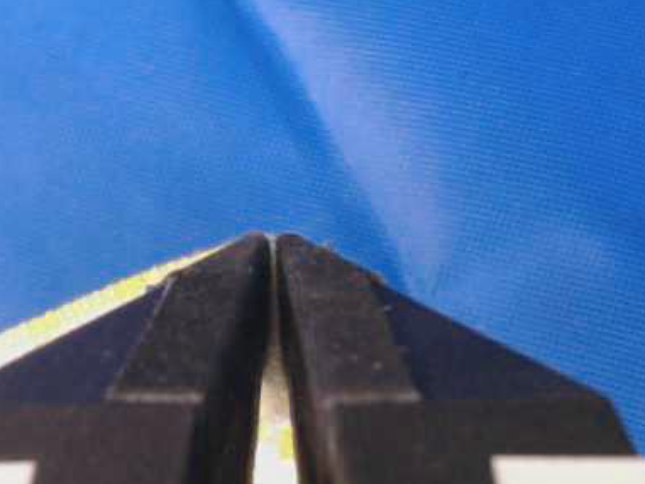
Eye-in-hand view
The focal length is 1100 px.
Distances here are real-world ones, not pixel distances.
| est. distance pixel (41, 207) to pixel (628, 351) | 14.1cm |
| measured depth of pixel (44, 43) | 27.6cm |
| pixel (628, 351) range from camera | 24.7cm |
